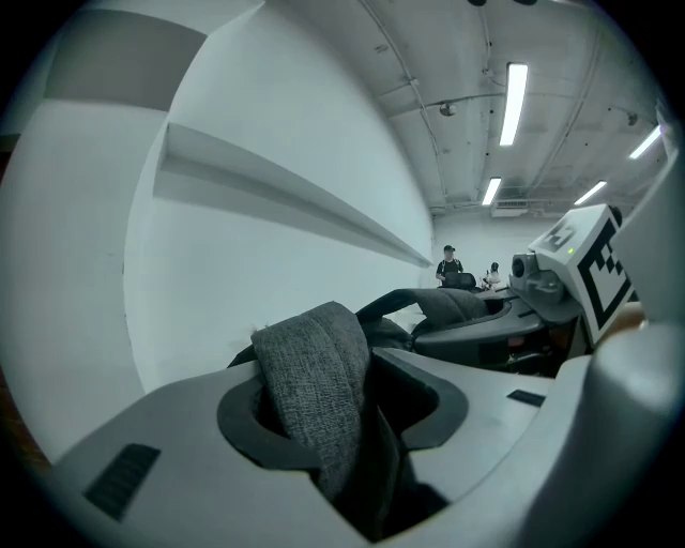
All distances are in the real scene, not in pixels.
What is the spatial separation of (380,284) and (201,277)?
4.583 ft

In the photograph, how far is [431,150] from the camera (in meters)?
2.057

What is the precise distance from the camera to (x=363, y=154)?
0.986 meters

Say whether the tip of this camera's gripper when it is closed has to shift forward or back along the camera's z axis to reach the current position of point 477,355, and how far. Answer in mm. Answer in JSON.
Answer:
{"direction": "back", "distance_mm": 18}

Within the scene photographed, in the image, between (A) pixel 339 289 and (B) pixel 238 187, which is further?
(A) pixel 339 289

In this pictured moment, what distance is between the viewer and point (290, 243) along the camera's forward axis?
0.715 metres

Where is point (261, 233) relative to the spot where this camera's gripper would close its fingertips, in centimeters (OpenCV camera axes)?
(-33.2, -21.0, 48.8)

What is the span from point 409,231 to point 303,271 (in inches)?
63.40

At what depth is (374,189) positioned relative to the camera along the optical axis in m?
1.102

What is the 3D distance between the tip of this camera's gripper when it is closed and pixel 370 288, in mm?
1293

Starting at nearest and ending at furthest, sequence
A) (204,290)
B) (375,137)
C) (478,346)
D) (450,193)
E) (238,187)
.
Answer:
(478,346), (204,290), (238,187), (375,137), (450,193)

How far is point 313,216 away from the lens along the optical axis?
81.9 centimetres

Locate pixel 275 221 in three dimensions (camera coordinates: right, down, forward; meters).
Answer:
(-0.288, -0.223, 0.645)

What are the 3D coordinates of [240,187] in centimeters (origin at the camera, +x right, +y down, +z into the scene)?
(-38.5, -32.0, 50.7)

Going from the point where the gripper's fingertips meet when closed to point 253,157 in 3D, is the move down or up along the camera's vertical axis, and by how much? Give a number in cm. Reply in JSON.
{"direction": "up", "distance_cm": 42.6}

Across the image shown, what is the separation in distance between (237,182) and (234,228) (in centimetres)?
17.8

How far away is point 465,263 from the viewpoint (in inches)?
152.93

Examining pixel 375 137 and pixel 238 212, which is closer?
pixel 238 212

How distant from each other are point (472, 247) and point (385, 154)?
4.017 m

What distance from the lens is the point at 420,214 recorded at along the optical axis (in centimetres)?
265.1

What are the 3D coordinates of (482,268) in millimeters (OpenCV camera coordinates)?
(3792, -135, 3632)

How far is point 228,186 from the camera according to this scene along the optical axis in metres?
0.471

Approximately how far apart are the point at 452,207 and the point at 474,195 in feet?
2.243

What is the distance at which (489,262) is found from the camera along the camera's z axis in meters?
3.530

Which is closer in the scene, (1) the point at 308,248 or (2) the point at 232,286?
(2) the point at 232,286

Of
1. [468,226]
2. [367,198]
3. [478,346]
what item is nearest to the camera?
[478,346]

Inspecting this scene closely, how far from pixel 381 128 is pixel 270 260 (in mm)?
1767
